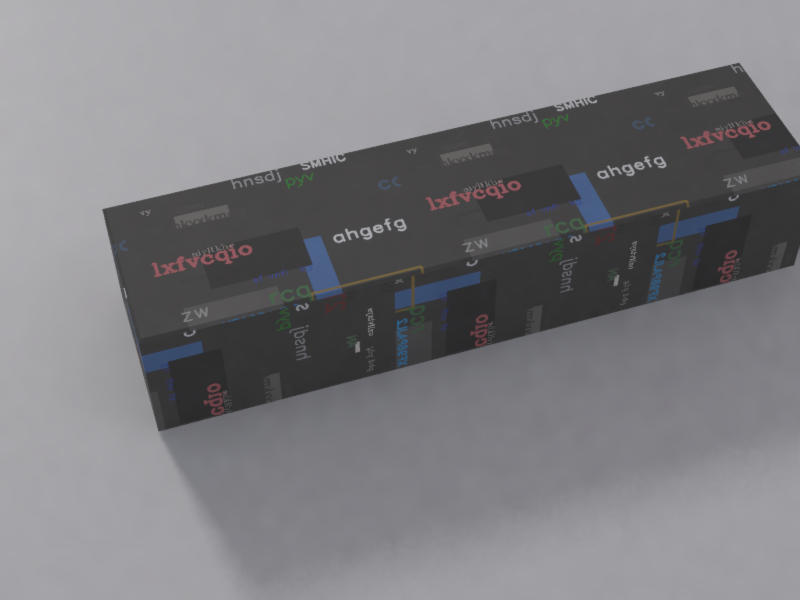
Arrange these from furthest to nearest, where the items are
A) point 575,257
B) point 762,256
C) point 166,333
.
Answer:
point 762,256, point 575,257, point 166,333

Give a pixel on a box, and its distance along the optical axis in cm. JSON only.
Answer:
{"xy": [452, 241], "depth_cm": 36.9}

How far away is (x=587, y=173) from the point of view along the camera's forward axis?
38.4cm

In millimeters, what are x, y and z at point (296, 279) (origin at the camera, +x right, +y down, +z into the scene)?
(-25, -5, 361)

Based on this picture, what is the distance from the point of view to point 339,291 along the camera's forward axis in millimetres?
359

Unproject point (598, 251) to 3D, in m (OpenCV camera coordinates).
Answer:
(0.051, -0.012, 0.379)

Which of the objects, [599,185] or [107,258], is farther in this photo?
[107,258]

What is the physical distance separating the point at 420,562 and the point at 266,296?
0.074 metres

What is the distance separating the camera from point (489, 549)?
35.4 cm

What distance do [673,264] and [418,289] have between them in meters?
0.073

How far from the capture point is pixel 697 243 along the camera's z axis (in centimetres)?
39.0

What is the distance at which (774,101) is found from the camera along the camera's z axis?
457mm

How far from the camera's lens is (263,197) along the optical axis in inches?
14.94

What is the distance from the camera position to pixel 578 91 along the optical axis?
460mm

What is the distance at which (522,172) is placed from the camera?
38.5 cm

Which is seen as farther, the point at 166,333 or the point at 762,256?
the point at 762,256

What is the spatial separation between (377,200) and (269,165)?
7.1 centimetres
